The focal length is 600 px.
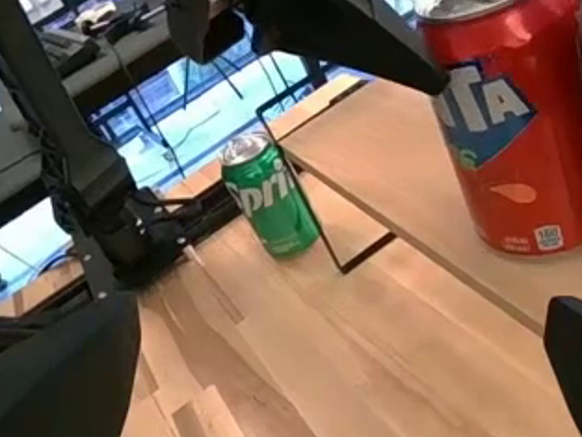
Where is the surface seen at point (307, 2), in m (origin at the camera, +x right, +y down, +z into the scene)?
(0.006, -0.080, 0.223)

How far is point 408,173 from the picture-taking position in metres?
0.373

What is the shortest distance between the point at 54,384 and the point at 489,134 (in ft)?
0.667

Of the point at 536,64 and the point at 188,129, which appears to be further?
the point at 188,129

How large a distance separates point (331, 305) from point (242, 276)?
129 mm

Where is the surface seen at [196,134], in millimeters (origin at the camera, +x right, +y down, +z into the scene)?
(-502, -445, 3208)

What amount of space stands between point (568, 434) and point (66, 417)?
0.357m

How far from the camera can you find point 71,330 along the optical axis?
87 mm

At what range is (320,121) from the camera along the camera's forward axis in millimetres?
485

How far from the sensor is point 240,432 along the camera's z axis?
1.538 feet

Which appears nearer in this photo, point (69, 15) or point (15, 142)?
point (15, 142)

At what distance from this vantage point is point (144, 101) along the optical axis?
3612mm

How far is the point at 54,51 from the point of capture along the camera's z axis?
1130 millimetres

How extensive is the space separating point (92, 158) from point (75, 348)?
0.575 m

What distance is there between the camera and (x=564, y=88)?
221 mm

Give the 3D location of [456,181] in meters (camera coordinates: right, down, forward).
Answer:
(0.095, -0.022, 0.345)

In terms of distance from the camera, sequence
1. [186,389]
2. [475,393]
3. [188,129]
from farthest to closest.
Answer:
[188,129] → [186,389] → [475,393]

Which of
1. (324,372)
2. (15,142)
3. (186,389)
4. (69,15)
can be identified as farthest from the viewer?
(69,15)

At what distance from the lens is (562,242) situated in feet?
0.861

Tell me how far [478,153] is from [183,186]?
2.164 ft

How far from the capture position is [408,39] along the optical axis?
21.9 cm

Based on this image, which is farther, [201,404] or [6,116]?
[6,116]

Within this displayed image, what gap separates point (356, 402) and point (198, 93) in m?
3.306
